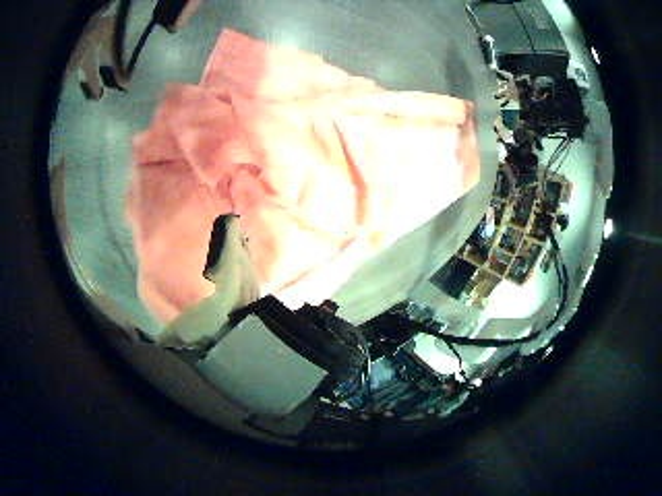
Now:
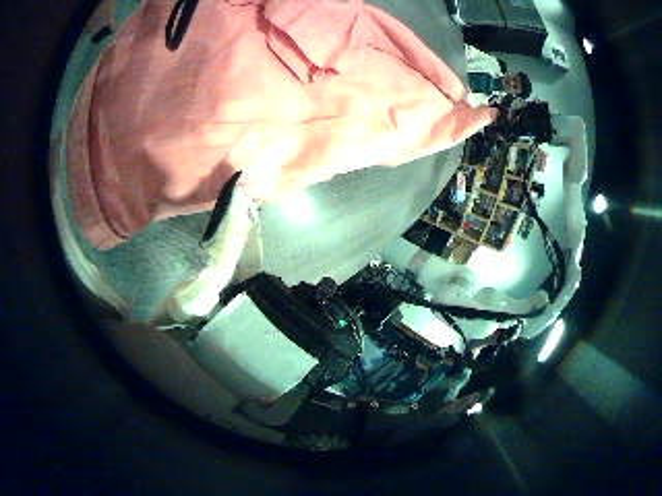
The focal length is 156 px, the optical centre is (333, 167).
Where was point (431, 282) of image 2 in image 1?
[445, 319]
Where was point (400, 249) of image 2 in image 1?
[425, 290]
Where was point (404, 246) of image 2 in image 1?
[429, 289]
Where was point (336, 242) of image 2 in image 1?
[378, 293]
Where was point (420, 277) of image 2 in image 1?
[439, 313]
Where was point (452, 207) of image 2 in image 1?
[480, 242]
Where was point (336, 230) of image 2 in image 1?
[380, 286]
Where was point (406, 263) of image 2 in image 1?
[428, 301]
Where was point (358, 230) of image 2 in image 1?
[395, 283]
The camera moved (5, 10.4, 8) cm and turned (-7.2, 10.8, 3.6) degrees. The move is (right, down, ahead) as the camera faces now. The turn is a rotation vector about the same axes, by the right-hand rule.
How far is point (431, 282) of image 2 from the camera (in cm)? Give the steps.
Match in image 1: (445, 319)
Lens distortion: too large to triangulate
Depth ≈ 31.1 cm
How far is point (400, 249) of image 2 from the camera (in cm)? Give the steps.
Match in image 1: (425, 290)
Lens distortion: too large to triangulate
Depth ≈ 41.6 cm
